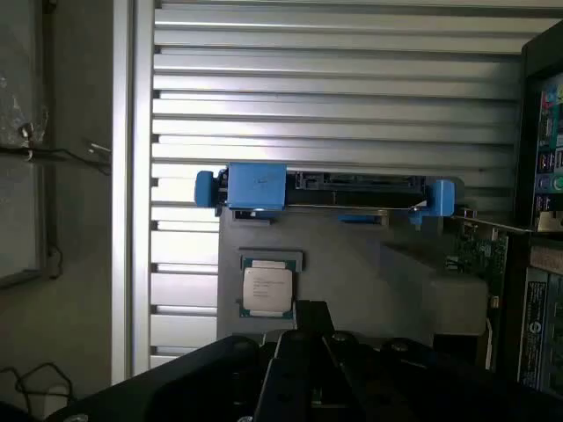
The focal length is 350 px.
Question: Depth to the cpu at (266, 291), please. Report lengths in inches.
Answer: around 11.7 in

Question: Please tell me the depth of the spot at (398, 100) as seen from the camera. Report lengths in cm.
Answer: around 30.9 cm

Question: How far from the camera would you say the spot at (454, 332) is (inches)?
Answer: around 6.8 in

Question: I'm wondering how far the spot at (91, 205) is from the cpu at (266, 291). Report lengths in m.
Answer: around 1.045 m

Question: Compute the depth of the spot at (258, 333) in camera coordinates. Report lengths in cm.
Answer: around 31.2 cm

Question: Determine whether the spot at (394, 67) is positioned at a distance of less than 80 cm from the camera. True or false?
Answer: true

